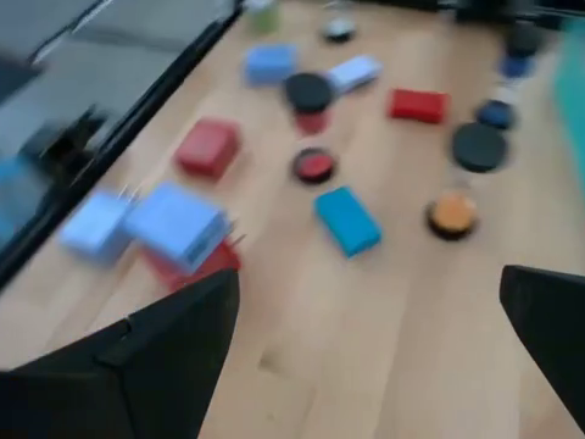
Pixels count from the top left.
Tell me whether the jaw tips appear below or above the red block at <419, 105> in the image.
below
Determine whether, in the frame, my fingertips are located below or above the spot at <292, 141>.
below
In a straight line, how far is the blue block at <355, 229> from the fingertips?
about 9.3 in
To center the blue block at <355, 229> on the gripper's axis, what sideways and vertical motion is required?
right: 0.1 in, down: 3.0 in
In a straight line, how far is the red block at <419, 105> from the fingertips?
about 14.5 in
